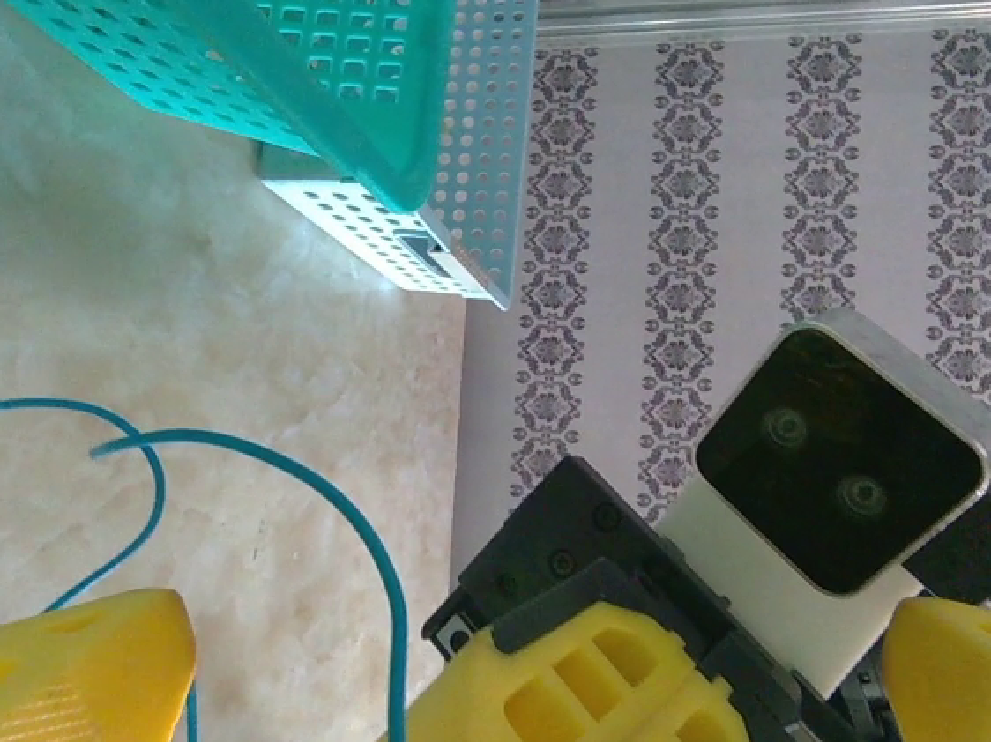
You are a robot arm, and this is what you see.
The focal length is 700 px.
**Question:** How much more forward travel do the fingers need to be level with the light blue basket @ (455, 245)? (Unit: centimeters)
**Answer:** around 29.6 cm

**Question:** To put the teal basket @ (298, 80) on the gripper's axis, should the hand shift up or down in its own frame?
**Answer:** up

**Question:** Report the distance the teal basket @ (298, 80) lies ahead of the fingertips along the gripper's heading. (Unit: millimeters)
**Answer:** around 123 mm

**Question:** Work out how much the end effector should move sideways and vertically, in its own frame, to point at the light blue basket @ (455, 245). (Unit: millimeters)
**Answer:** left: 44 mm, down: 29 mm

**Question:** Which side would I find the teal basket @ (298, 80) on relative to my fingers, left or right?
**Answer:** left

